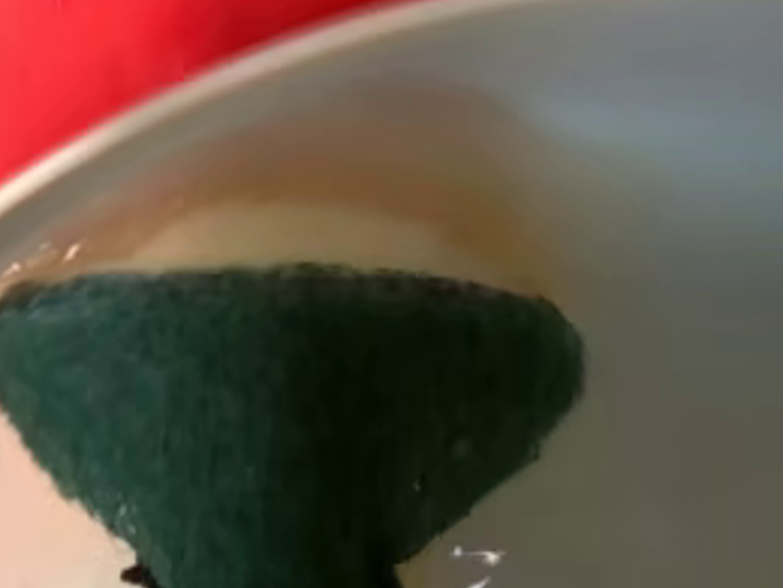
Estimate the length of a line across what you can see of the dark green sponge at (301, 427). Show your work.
Physical size ≈ 3.2 cm
Edge pixels: (111, 275), (433, 533)
Size in pixels = √((433 − 111)² + (533 − 275)²) = 413 px
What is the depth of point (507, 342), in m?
0.07
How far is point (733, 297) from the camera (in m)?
0.09
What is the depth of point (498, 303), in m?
0.07
